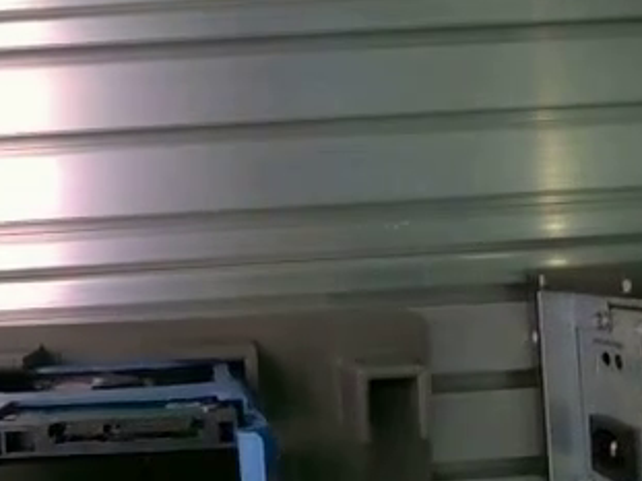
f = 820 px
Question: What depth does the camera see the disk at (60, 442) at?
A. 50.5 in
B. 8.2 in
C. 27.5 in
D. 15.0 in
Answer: B

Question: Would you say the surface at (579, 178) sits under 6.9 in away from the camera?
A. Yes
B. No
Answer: B

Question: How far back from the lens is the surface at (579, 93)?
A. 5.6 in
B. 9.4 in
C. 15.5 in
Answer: C

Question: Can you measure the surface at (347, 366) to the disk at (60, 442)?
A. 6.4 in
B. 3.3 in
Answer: A

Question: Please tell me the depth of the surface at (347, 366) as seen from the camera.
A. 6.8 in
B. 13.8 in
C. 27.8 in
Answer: B

